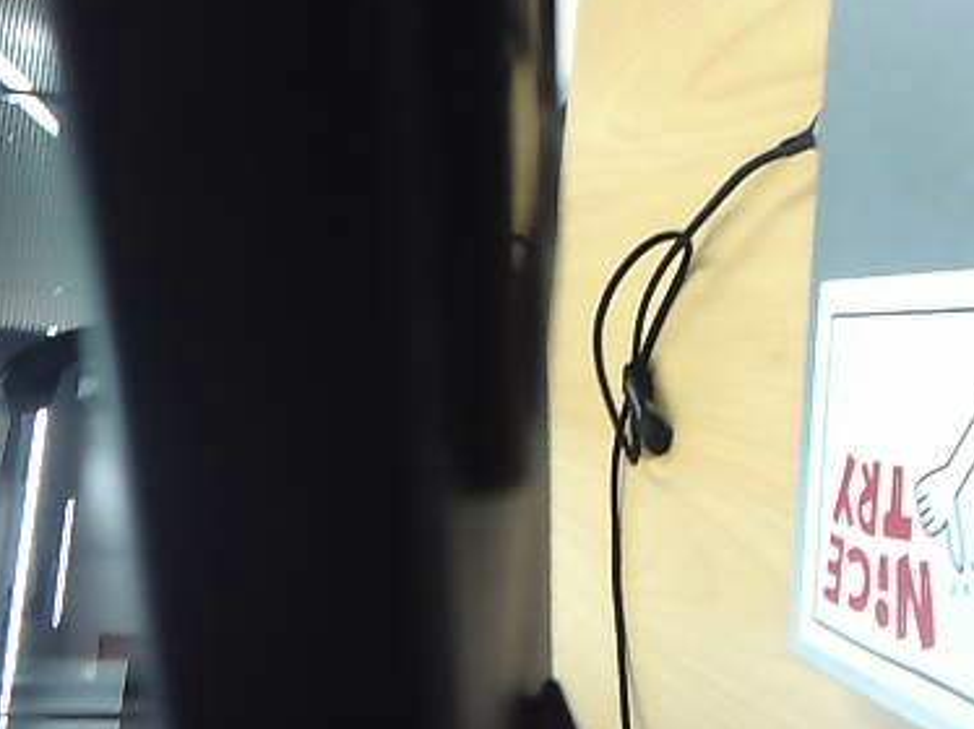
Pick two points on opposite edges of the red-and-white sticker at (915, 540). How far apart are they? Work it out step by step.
True size ≈ 9.2 cm
Opposite edges: (907, 708), (930, 274)
Size in the image = √((930 − 907)² + (708 − 274)²) = 435 px
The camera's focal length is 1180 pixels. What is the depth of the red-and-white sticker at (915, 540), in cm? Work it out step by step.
Depth = focal length × true size / size in the image = 1180 × 9.2 / 435 = 25.0 cm
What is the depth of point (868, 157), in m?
0.291
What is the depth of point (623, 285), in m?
0.541
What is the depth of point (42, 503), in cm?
449.0
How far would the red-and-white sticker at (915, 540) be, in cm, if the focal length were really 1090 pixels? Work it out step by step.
Depth = focal length × true size / size in the image = 1090 × 9.2 / 435 = 23.1 cm
